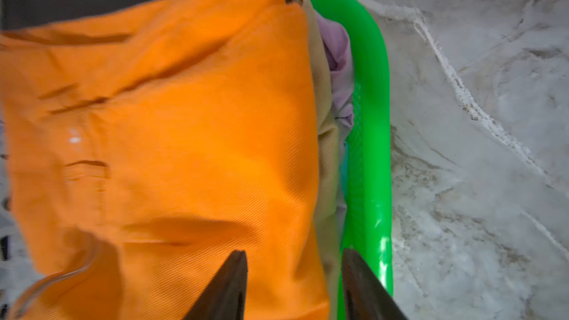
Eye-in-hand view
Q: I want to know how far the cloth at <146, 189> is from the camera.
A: 165 mm
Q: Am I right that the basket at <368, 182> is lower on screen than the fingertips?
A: no
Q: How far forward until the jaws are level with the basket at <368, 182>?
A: 66 mm
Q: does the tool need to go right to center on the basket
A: yes
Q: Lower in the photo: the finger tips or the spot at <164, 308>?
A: the spot at <164, 308>
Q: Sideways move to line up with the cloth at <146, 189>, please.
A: left 110 mm
